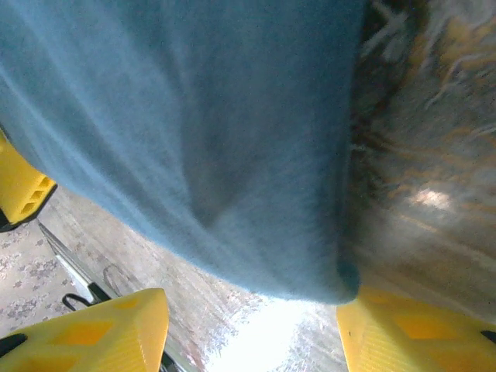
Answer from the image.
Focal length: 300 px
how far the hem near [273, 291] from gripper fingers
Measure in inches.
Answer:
0.3in.
